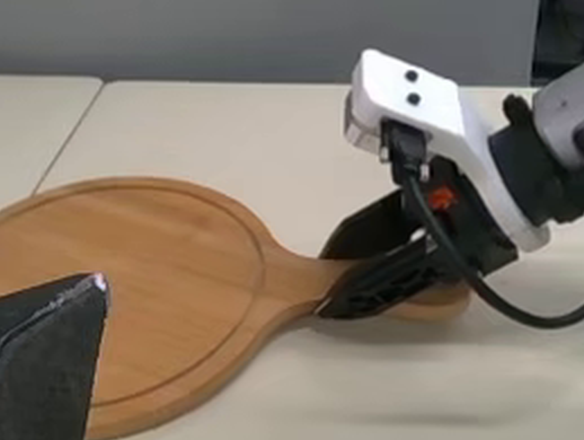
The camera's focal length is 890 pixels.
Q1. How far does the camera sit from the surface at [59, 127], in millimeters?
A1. Approx. 650 millimeters.

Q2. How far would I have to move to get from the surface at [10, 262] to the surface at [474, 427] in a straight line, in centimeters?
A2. Approx. 26.7 centimeters.

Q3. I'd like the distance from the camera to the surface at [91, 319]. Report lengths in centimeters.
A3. Approx. 9.6 centimeters.

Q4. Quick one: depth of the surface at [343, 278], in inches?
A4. Approx. 17.2 inches.

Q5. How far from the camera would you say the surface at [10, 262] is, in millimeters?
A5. Approx. 495 millimeters.

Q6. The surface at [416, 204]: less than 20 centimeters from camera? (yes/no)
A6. No.

